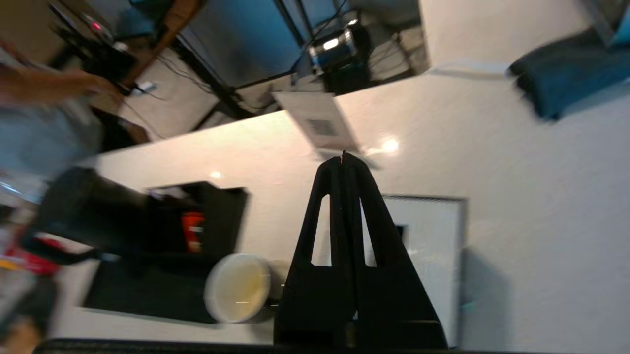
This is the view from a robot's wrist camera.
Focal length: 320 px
What depth would a depth sensor at the camera report for point column 582, row 268?
0.355 m
What depth would a depth sensor at the camera report for point column 329, row 78?
1.353 m
What depth would a depth sensor at the camera report for point column 115, row 258?
0.687 m
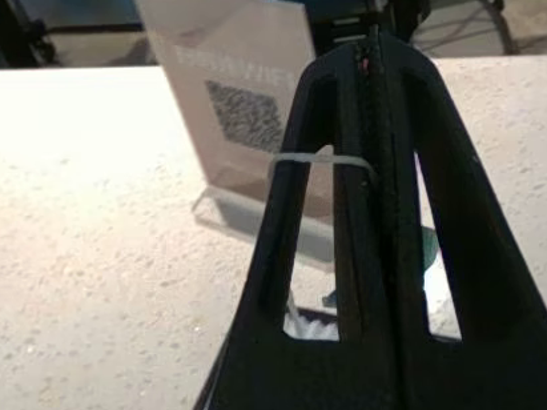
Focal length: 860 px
What depth would a depth sensor at the camera report for point column 49, row 123?
0.595 m
What depth would a depth sensor at the camera report for point column 84, row 270?
0.503 m
What depth would a depth sensor at the camera report for point column 28, row 221?
0.539 m
